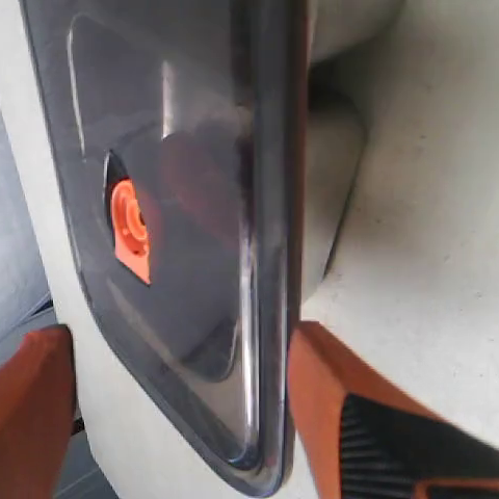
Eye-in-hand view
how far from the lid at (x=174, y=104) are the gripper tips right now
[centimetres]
roughly 6.8 centimetres
